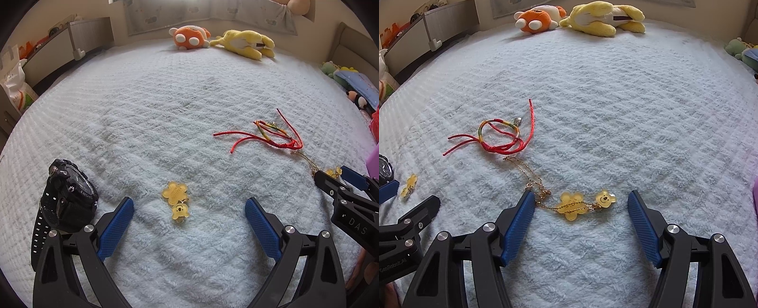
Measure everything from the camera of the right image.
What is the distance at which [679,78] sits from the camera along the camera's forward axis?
0.709 ft

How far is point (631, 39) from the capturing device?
347 mm

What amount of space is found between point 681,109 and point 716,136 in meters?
0.054

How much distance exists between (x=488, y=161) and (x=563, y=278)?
0.112 m

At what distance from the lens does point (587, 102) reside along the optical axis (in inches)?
7.07

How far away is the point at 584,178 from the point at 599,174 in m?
0.012

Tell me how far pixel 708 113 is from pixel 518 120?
23.7cm

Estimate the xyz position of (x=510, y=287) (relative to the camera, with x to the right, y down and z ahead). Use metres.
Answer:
(-0.038, 0.084, 0.078)

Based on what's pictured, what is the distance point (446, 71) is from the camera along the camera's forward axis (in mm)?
344

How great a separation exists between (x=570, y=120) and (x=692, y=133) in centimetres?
12.9

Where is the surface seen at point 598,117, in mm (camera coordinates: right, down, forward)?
(29, -36, 163)

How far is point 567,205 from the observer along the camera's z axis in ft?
0.368

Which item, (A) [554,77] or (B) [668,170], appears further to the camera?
(A) [554,77]

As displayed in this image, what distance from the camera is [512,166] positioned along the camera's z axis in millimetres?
135

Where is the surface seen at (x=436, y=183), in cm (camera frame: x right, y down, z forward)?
(-13.3, 2.9, 13.0)

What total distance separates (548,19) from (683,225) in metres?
0.595

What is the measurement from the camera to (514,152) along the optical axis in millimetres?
139

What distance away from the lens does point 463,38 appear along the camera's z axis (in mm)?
694

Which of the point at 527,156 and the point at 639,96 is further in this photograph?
the point at 639,96

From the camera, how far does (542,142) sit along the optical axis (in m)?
0.149

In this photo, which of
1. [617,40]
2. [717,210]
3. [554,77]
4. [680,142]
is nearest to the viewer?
[717,210]

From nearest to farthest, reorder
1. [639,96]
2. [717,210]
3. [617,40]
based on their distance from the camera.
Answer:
[717,210], [639,96], [617,40]

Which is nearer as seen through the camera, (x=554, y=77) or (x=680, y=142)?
(x=680, y=142)
